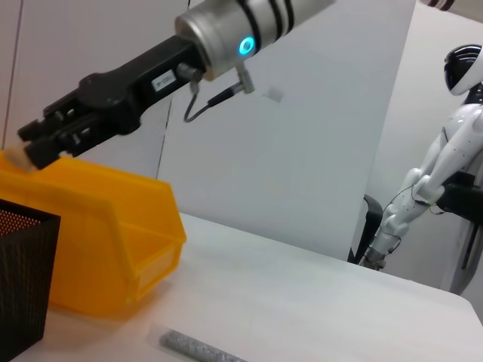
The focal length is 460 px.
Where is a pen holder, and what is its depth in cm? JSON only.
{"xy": [29, 230], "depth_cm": 33.9}
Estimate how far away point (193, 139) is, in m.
0.901
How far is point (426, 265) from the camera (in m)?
2.535
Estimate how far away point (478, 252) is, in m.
1.885
